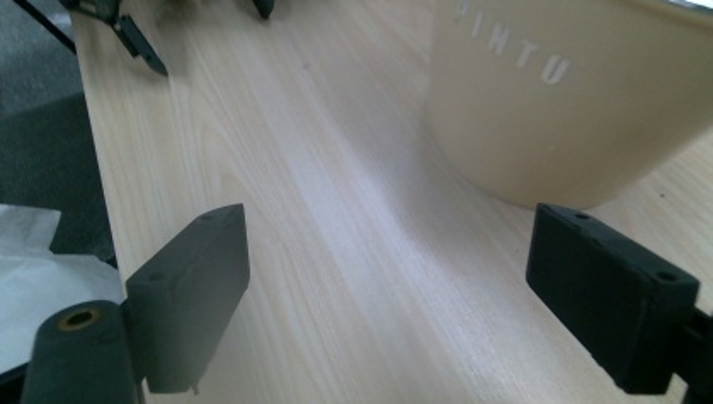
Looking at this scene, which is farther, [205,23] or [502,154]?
[205,23]

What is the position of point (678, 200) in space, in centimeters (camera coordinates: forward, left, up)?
(20.6, -18.0, 0.1)

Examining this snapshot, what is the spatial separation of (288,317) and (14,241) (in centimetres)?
23.9

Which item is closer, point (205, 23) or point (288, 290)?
point (288, 290)

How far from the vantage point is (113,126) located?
9.68 inches

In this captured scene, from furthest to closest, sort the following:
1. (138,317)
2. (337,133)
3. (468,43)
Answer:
(337,133), (468,43), (138,317)

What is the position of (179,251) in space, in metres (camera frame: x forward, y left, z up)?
(0.077, 0.037, -0.010)

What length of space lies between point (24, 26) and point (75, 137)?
58.09 inches

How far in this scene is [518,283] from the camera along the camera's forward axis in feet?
0.620

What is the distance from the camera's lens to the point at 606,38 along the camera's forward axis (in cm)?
11.0

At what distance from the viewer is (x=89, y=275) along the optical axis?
257 mm

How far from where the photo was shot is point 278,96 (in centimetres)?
25.2

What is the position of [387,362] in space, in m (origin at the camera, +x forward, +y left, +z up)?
(0.175, -0.015, -0.076)

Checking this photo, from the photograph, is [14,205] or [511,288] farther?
[14,205]

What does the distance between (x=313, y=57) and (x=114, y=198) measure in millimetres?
161

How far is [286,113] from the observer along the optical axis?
24.5 cm

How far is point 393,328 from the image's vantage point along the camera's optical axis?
18.1 centimetres

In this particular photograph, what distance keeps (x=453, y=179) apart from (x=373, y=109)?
71mm

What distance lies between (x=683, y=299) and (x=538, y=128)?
105mm

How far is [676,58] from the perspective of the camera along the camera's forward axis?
0.106 meters

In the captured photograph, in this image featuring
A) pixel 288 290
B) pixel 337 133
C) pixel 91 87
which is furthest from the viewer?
pixel 91 87

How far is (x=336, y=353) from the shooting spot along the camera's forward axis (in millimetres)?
177

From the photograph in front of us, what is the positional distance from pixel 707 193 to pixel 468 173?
0.133 meters
